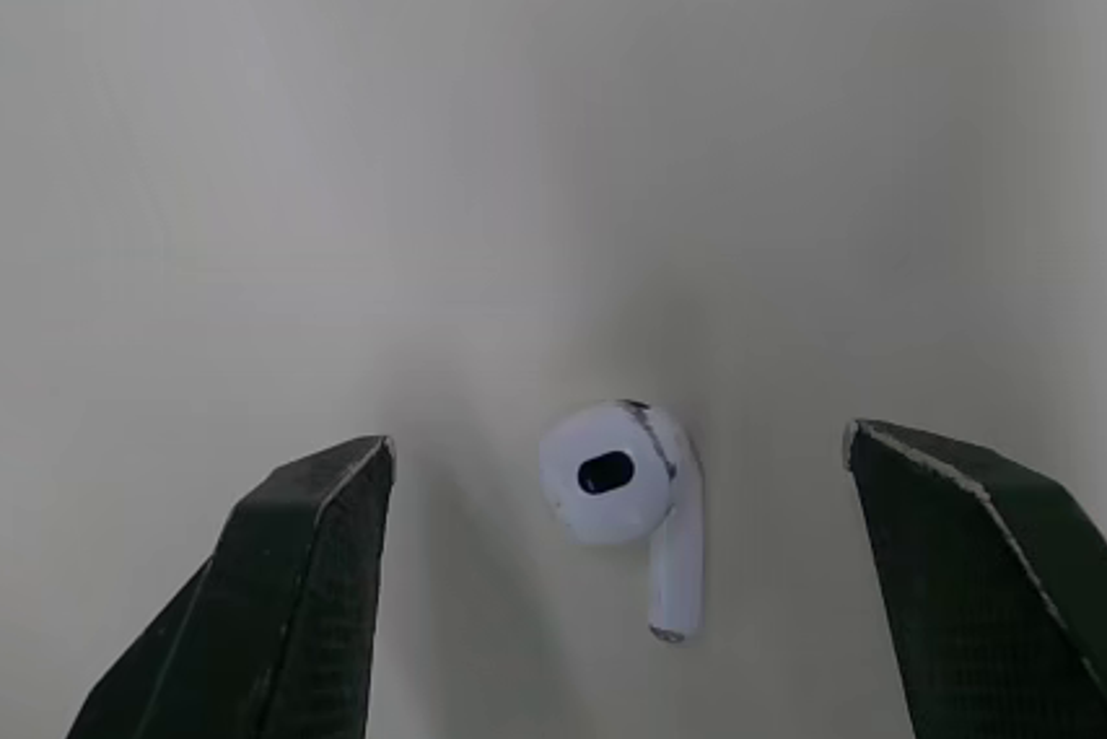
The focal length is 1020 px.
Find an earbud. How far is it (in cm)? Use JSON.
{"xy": [618, 462], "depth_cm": 11.4}
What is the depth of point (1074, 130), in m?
0.109
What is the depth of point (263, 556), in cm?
7.2
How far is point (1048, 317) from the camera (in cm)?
11.4
